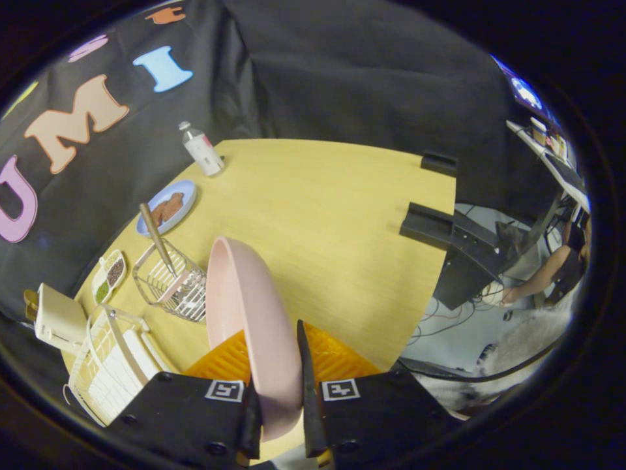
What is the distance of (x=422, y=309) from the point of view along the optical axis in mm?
220

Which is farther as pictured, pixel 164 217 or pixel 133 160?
pixel 133 160

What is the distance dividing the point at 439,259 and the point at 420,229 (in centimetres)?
5.6

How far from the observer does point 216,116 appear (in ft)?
2.45

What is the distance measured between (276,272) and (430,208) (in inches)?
9.90

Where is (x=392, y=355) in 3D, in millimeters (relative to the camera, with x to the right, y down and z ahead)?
(95, 150, 191)

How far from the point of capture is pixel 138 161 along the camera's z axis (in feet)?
1.82

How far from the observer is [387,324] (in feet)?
0.72

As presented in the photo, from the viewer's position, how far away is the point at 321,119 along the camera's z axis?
33.92 inches

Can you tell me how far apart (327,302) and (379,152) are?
413mm

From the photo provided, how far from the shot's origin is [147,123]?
51.0 centimetres

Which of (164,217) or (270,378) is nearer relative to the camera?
(270,378)

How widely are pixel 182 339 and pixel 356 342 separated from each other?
251 mm

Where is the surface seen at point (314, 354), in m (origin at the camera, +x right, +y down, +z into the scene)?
(0.003, 0.069, 0.093)

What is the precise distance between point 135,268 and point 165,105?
0.79 metres

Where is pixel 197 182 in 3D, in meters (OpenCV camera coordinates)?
(-0.351, -0.193, 0.573)

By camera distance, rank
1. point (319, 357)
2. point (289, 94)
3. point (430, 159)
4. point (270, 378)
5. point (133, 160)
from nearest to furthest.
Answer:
point (270, 378) → point (319, 357) → point (430, 159) → point (133, 160) → point (289, 94)

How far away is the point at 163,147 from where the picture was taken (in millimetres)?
622

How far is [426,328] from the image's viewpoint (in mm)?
680

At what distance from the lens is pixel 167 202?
1.649ft

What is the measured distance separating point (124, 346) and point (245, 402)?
25.0 centimetres

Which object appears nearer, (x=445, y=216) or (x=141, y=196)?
(x=445, y=216)

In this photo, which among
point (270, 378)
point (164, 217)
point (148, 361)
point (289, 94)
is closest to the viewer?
point (270, 378)
